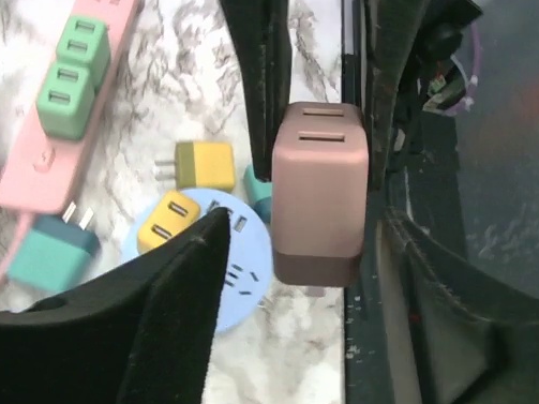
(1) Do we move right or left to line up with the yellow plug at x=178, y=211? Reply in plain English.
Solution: Left, no doubt.
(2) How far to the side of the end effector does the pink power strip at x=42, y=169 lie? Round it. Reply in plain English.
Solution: 19 cm left, more or less.
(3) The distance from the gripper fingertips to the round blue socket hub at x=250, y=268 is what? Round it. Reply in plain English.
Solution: Distance is 21 cm.
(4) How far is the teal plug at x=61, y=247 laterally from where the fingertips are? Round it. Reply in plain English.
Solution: Looks like 17 cm left.
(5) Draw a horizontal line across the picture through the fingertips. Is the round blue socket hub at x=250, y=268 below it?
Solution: Yes.
